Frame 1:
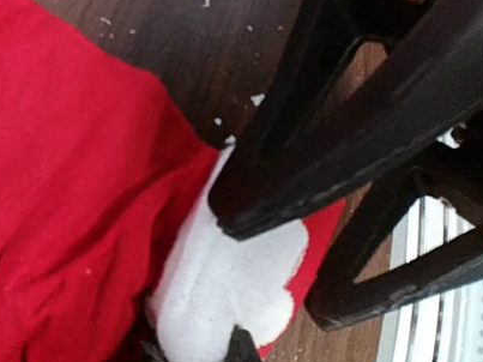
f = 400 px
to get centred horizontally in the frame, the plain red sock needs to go right.
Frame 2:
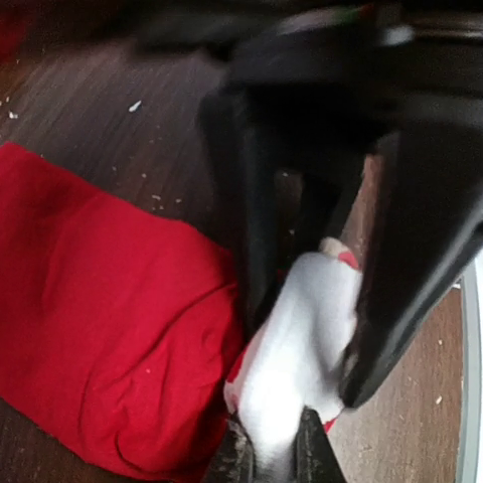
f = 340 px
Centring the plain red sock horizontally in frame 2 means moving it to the right.
